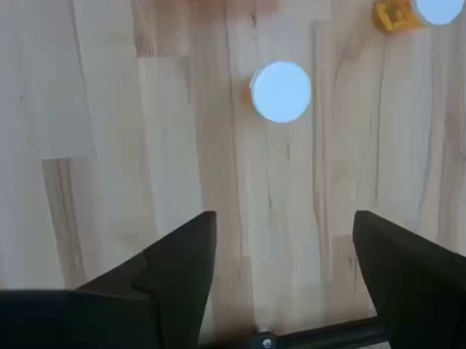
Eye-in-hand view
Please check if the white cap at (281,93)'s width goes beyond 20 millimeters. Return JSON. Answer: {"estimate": true}
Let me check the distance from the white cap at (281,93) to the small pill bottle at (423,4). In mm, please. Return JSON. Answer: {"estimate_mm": 131}
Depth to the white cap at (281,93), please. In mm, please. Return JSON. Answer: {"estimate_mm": 244}
